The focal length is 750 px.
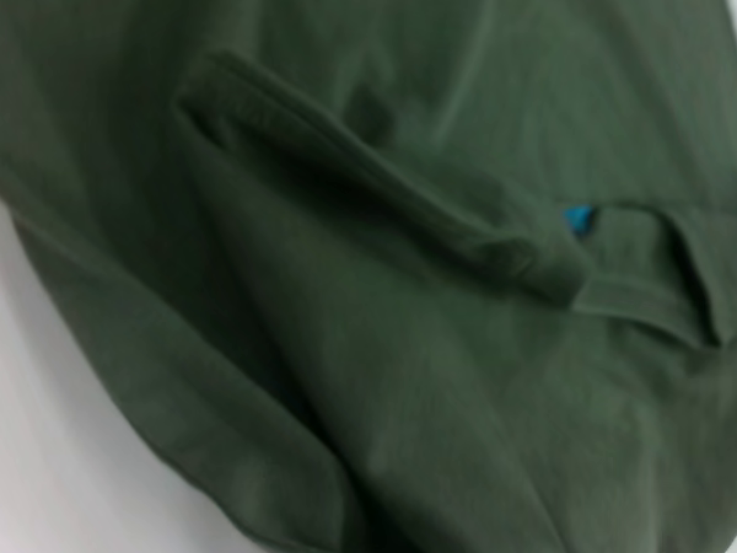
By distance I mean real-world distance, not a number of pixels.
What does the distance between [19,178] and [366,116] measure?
117 mm

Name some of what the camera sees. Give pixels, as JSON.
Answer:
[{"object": "ribbed collar", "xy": [457, 225]}]

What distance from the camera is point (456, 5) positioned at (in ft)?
0.972

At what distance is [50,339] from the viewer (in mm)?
176

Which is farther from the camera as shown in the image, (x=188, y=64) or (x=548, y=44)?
(x=548, y=44)

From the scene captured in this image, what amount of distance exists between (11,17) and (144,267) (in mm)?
69

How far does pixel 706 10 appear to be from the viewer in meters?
0.440

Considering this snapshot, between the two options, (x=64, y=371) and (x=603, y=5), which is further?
(x=603, y=5)

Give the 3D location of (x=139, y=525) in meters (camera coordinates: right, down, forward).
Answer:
(-0.056, 0.060, 0.181)

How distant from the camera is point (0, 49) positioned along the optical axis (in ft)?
0.593

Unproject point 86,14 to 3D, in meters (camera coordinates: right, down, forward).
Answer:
(-0.074, -0.069, 0.197)

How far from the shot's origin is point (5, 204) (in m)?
0.174

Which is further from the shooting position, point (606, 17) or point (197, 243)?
point (606, 17)

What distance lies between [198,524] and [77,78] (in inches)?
4.67

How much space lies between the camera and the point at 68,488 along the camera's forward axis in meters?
0.172

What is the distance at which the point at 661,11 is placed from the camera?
39.8cm

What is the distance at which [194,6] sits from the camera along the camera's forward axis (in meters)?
0.216
